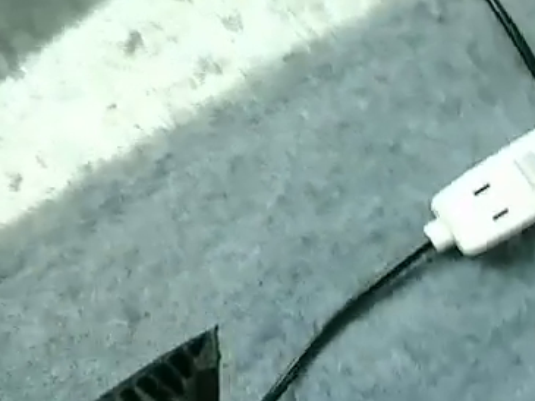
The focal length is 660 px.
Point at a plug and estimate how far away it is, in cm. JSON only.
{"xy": [513, 188], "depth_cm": 24.4}
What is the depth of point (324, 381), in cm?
27.3
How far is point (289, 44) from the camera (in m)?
0.271
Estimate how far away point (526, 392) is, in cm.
25.6
